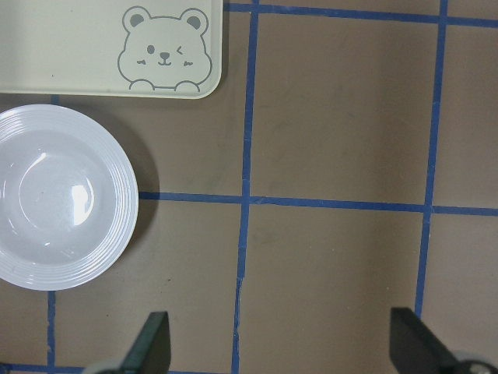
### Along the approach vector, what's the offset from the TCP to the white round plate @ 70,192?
11.9 inches.

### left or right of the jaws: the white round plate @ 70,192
Left.

